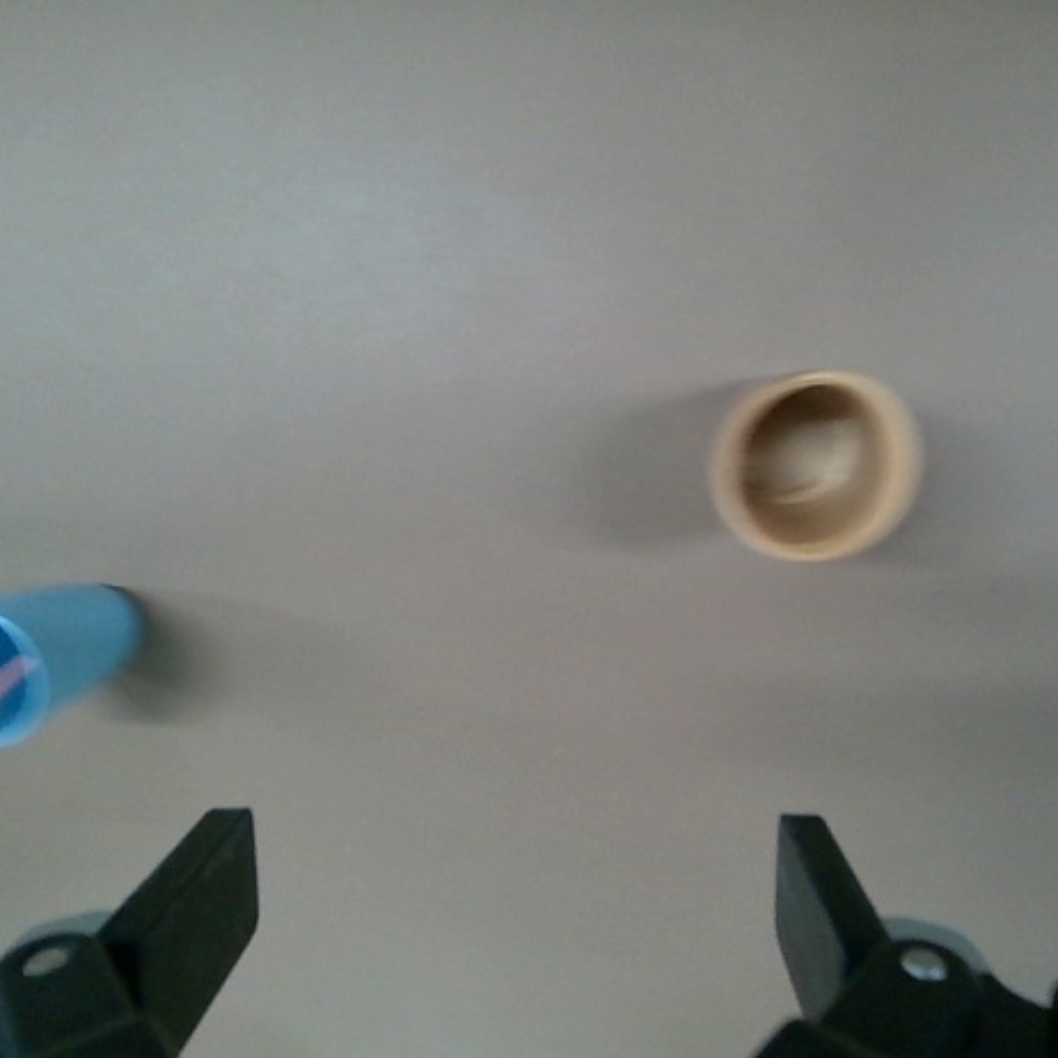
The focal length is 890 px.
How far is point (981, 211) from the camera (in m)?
0.470
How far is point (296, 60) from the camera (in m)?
0.507
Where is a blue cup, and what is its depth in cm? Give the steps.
Location: (79, 633)
Edge pixels: (14, 595), (38, 730)
Span in the image = sqrt((38 - 14)^2 + (730 - 595)^2) = 137 px
Physical span: about 7.9 cm
Depth = focal length * physical span / span in the image = 890 * 7.9 / 137 = 51.3 cm
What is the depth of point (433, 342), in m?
0.522
